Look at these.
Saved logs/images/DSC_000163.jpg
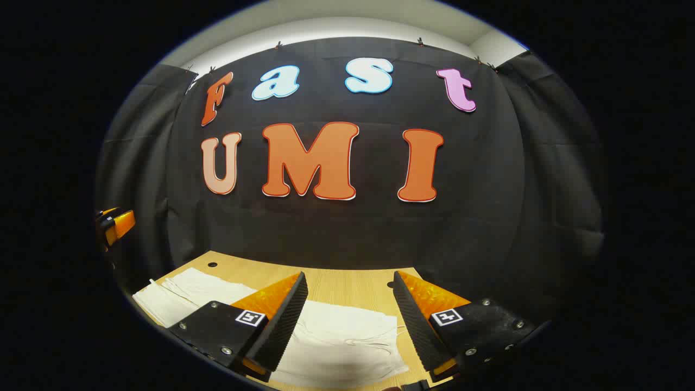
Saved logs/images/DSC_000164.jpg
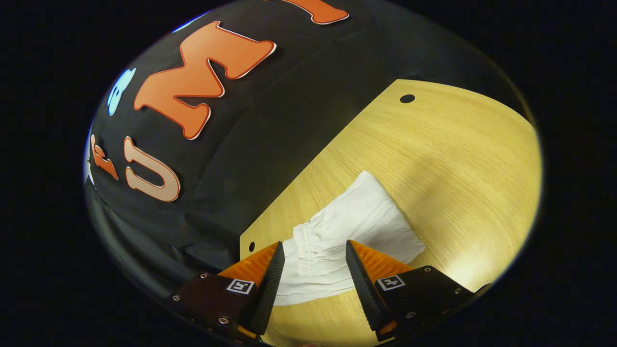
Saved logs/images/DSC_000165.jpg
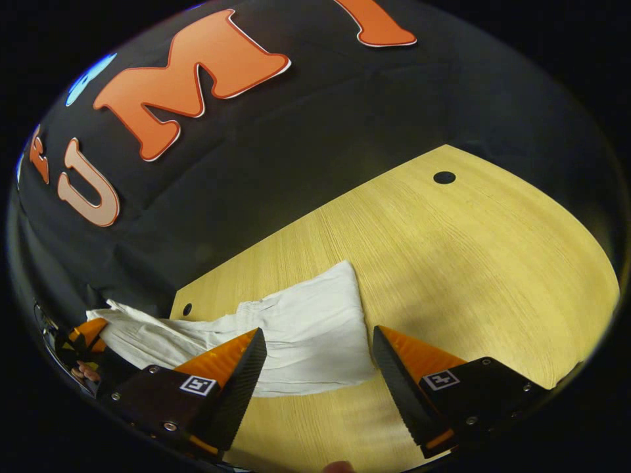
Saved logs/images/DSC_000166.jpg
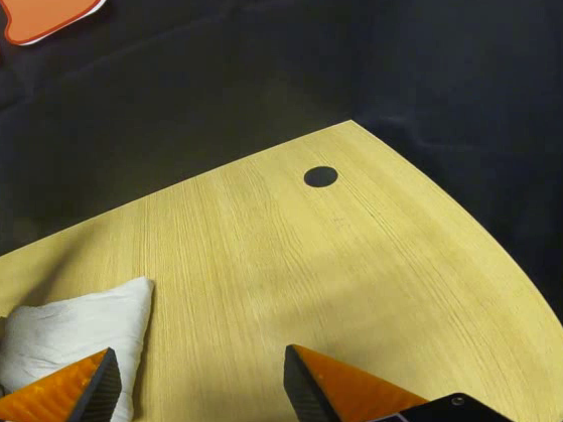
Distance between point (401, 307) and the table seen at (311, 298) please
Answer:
approximately 3.8 inches
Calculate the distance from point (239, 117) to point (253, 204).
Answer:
approximately 6.5 inches
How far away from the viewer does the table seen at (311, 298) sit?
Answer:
approximately 13.1 inches
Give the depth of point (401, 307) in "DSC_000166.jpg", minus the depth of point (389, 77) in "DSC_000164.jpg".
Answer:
-3.5 inches
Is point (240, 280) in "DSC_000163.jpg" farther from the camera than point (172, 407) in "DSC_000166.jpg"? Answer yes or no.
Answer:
yes
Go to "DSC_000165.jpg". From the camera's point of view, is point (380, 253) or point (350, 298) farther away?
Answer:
point (380, 253)
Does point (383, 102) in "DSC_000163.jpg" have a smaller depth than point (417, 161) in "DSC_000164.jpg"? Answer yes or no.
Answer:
no
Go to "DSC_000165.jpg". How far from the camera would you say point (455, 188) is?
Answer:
approximately 14.0 inches
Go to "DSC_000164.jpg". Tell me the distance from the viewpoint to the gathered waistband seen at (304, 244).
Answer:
approximately 13.5 inches
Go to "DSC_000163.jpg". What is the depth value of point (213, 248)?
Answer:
approximately 24.8 inches
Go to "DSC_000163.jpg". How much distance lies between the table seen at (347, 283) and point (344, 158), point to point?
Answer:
approximately 20.3 inches
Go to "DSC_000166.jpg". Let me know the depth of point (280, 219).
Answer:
approximately 17.2 inches
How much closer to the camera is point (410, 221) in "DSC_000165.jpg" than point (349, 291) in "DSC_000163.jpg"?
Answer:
7.1 inches
